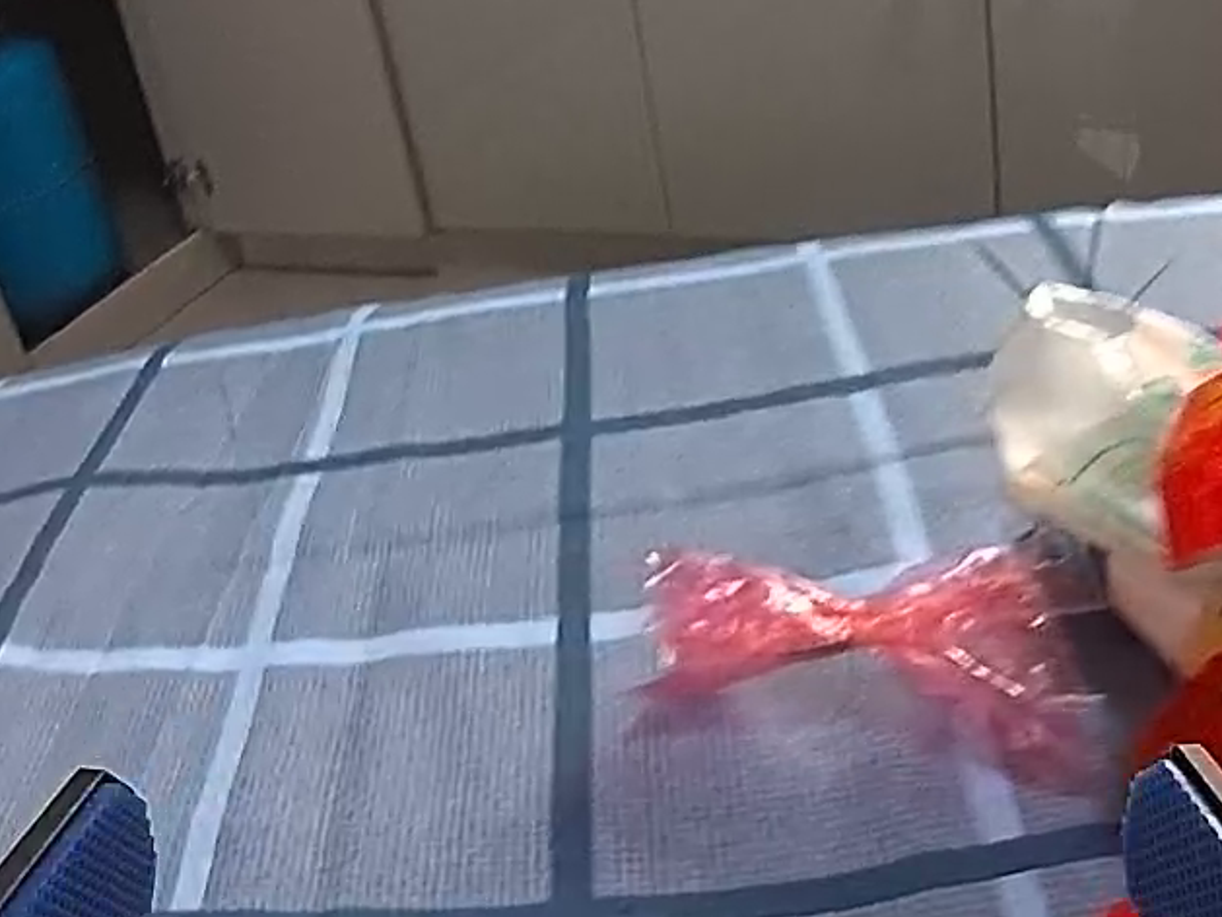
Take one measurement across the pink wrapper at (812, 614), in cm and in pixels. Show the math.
Actual size ≈ 11.5 cm
Edge pixels: (645, 573), (1080, 681)
Size in the image = √((1080 − 645)² + (681 − 573)²) = 448 px
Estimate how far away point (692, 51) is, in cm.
139.8
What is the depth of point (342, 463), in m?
0.455
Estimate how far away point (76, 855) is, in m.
0.097
